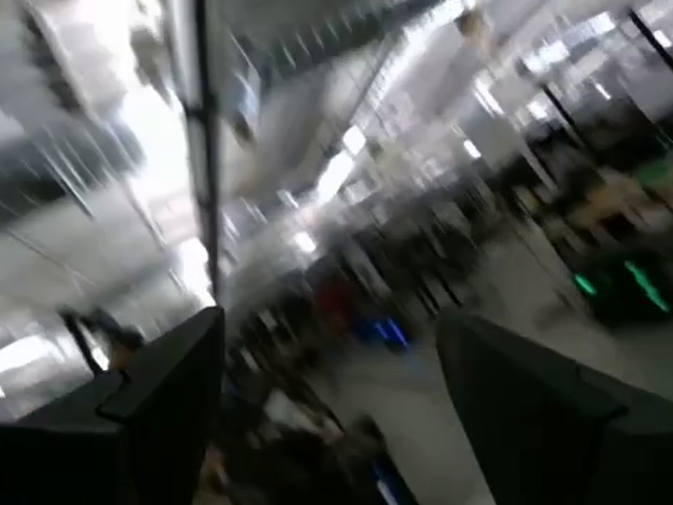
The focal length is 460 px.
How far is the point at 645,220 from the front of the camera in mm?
3450

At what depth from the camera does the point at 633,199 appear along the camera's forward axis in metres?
3.484

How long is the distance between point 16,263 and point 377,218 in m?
3.397

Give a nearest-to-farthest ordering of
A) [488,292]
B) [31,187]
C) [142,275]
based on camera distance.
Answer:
[31,187]
[142,275]
[488,292]

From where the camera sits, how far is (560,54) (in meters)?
3.720

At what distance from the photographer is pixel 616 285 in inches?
132.70

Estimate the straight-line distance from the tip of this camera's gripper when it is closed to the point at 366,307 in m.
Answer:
4.971

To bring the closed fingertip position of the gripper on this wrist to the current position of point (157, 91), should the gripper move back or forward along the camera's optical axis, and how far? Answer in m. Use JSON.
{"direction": "forward", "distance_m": 2.109}

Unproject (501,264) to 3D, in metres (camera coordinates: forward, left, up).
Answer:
(4.521, -1.562, -0.113)

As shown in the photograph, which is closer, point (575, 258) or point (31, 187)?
point (31, 187)

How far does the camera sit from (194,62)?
1.890 meters

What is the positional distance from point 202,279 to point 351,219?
171.4 centimetres

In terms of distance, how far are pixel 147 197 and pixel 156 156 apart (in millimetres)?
425

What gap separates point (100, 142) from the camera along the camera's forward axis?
2318 mm

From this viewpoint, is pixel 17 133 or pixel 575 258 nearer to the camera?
pixel 17 133

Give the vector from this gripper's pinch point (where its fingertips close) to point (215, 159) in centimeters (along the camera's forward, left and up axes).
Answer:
(250.2, 71.2, 56.4)

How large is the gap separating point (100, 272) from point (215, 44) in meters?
2.424

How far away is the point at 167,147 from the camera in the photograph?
266.3 cm

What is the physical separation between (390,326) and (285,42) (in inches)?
128.07

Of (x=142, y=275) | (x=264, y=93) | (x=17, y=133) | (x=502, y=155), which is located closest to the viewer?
(x=17, y=133)

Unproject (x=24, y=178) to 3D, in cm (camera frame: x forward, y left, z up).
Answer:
(224.0, 163.9, 38.7)

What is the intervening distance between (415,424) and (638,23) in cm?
328.3

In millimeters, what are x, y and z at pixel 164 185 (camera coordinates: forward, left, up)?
(3002, 1169, 453)

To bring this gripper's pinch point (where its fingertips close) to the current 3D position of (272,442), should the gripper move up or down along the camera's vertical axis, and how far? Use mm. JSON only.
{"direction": "down", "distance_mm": 246}

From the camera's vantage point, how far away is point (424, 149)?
4.595m

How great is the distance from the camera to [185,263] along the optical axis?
13.526 feet

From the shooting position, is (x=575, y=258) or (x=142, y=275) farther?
(x=142, y=275)
